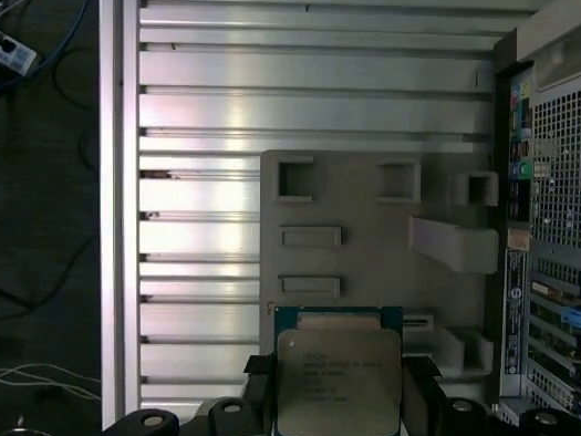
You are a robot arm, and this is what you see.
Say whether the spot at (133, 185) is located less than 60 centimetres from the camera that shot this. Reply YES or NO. YES
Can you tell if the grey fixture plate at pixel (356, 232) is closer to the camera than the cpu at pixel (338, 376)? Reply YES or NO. NO
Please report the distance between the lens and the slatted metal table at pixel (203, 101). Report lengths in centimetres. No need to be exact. Roughly 41 centimetres.
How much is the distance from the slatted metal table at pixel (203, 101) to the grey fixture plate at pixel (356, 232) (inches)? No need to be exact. Roughly 7 inches.
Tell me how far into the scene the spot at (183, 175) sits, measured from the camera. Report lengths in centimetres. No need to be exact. The camera is 42 centimetres from the spot at (183, 175).
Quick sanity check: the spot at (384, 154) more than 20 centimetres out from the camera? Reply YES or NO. YES
